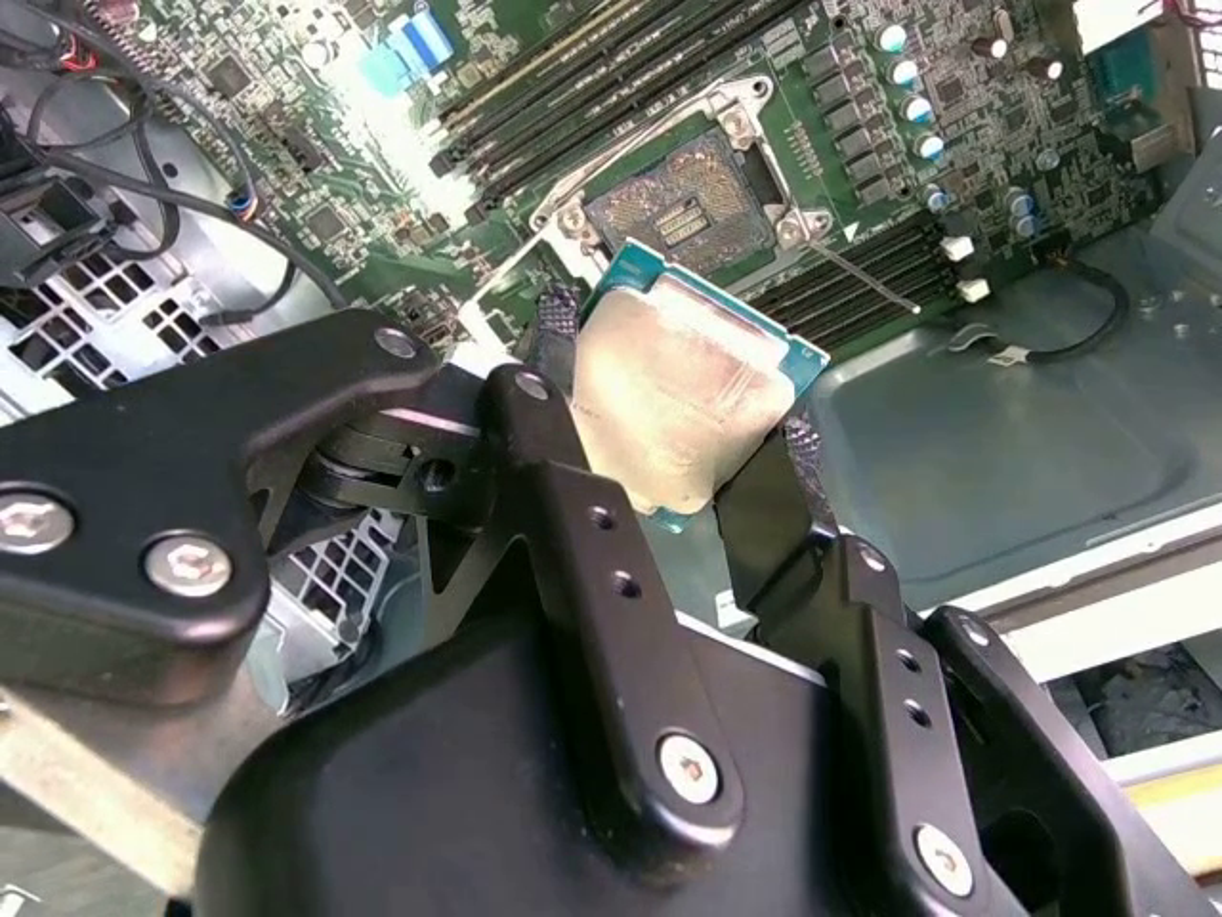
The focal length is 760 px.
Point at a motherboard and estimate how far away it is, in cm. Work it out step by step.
Position in the image: (464, 153)
Opposite edges: (258, 177), (1148, 177)
Apparent size = 1148 - 258 = 890 px
Real size ≈ 33.7 cm
Depth = focal length · real size / apparent size = 760 · 33.7 / 890 = 28.8 cm
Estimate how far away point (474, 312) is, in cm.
32.1
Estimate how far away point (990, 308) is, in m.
0.305
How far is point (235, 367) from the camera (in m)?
0.086
